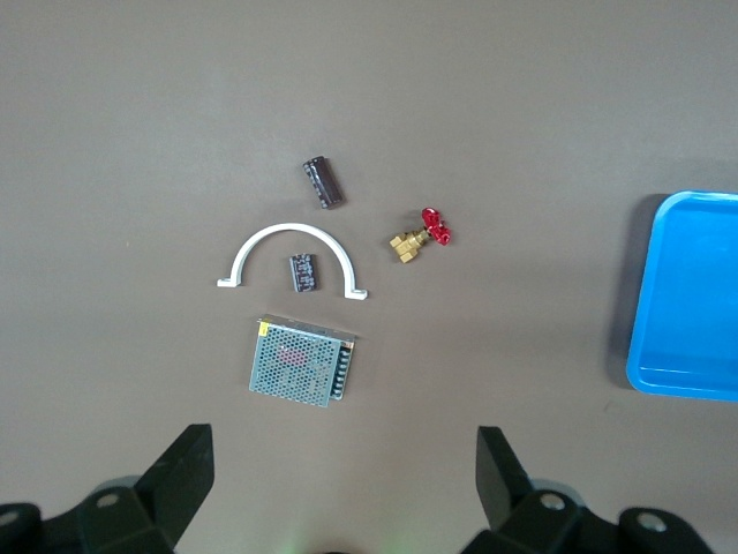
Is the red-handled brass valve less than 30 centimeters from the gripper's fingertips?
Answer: No
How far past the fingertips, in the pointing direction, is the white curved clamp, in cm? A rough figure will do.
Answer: 43 centimeters
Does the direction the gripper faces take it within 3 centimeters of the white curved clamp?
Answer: Yes
